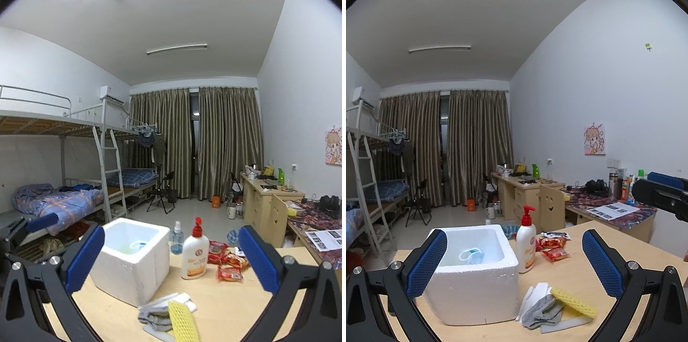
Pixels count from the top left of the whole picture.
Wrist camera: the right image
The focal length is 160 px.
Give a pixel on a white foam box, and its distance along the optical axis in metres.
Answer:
(471,284), 0.199 metres

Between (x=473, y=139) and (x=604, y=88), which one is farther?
(x=473, y=139)

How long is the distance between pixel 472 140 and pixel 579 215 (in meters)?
3.148

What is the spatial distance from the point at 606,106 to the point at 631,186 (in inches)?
30.82

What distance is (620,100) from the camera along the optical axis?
1.113 meters

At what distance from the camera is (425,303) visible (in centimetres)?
23.8

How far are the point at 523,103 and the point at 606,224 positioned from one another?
9.494ft

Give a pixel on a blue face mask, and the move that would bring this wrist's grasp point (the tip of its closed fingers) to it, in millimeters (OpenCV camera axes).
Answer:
(472,256), offset (-101, 154, 201)

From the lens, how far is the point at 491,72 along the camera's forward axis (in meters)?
3.305

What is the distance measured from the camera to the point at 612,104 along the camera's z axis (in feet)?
3.975

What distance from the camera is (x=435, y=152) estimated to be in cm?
330.6

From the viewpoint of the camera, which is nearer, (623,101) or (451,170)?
(623,101)

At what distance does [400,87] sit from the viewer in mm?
2853

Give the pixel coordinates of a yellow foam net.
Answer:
(573, 302)

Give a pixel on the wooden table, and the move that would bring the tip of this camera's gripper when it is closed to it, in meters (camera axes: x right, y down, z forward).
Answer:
(579, 263), offset (0.200, 0.241, 0.293)

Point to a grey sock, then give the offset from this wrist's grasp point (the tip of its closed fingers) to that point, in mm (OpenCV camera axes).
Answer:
(541, 312), offset (48, 209, 80)

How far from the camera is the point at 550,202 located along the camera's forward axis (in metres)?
1.186

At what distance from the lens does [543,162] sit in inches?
98.70

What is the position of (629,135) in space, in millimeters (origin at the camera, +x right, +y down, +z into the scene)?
(935, -313, 1094)

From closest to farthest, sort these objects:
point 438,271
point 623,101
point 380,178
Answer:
point 438,271, point 623,101, point 380,178

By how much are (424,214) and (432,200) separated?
0.509 m

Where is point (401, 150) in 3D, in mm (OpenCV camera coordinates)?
(-2010, -405, 2288)
